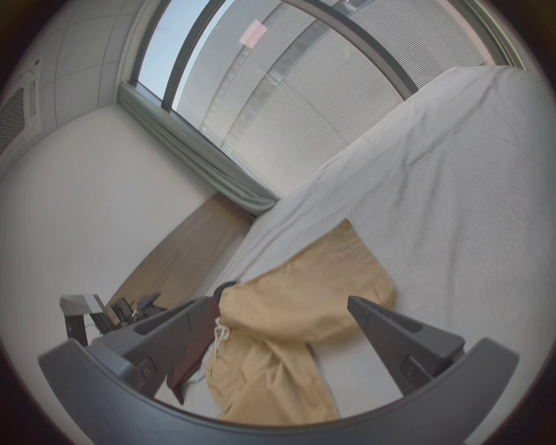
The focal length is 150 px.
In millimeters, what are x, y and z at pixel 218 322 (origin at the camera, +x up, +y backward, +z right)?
(-292, -372, -172)

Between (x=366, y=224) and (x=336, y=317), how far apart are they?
0.637 ft

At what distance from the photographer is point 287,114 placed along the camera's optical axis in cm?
96.2

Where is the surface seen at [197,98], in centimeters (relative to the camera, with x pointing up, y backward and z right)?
(115.6, -103.9, -75.0)

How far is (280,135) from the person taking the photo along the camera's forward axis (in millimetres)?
1067

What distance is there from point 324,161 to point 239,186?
2.453 feet

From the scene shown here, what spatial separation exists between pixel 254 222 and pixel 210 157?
70.5 centimetres

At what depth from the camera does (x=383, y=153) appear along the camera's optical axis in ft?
1.316

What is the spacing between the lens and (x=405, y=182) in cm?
24.9

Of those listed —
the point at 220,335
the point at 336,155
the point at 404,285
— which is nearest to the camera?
the point at 404,285

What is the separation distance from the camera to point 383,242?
0.215 meters

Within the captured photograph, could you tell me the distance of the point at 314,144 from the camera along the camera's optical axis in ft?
3.379

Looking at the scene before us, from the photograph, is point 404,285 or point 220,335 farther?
point 220,335

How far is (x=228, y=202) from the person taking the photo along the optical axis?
1.395 m

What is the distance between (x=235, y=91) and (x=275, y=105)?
37.1cm

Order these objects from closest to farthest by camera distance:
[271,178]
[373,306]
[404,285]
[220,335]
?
[373,306], [404,285], [220,335], [271,178]

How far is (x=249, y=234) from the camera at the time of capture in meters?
1.193

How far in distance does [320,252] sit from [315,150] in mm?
966

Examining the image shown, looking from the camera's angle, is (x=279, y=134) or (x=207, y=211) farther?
(x=207, y=211)

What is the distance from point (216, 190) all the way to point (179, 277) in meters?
0.872

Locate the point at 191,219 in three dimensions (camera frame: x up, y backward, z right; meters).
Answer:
(0.026, -1.107, -0.692)

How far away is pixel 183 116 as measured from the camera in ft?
3.860

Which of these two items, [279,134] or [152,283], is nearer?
[152,283]
